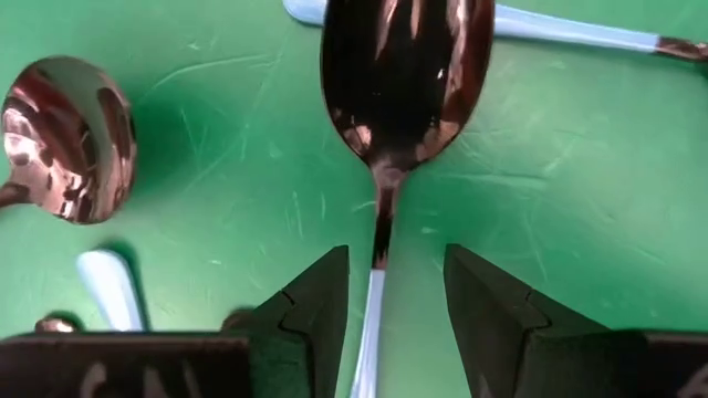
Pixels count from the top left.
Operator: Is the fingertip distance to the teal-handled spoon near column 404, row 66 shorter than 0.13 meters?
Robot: Yes.
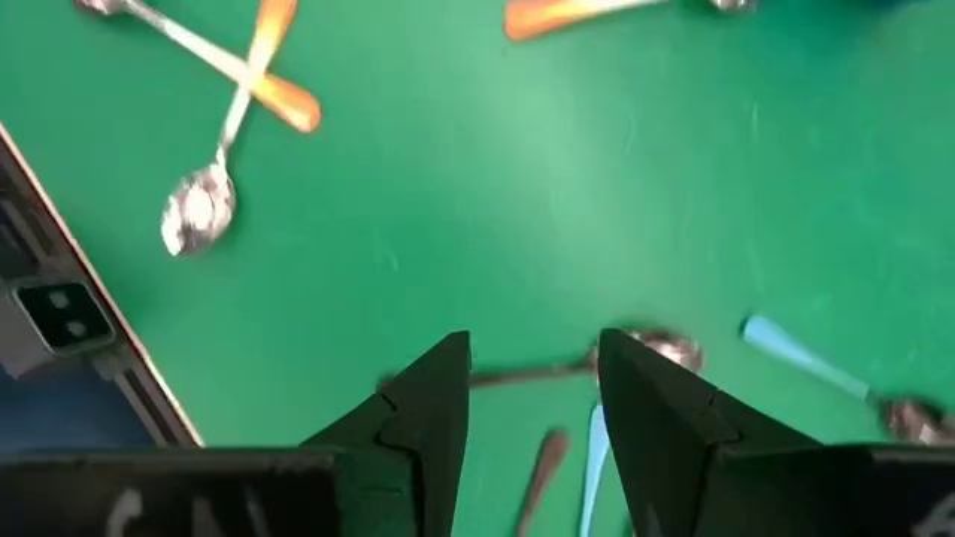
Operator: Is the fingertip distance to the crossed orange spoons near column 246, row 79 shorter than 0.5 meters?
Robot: Yes.
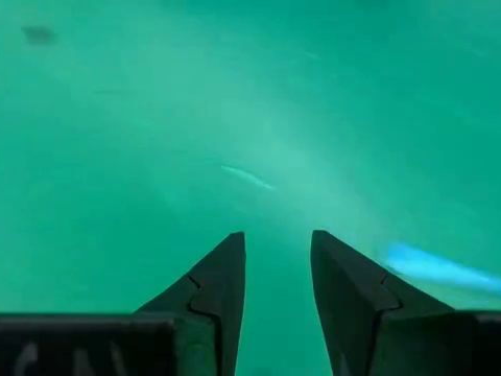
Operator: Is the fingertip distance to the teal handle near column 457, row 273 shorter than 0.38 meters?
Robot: Yes.
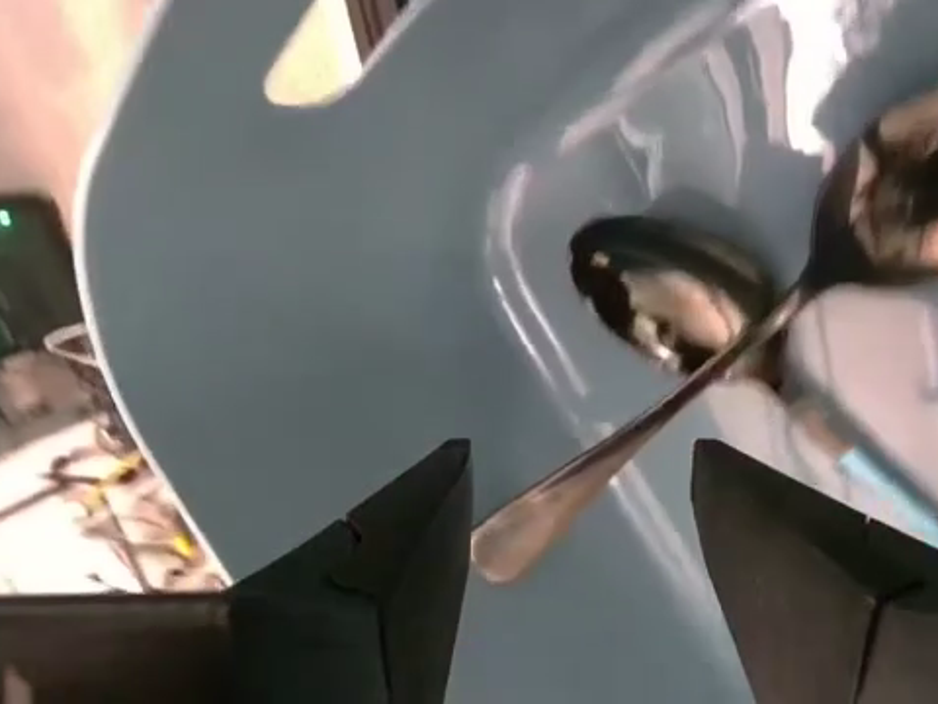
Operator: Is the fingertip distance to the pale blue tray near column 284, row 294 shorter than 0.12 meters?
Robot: Yes.
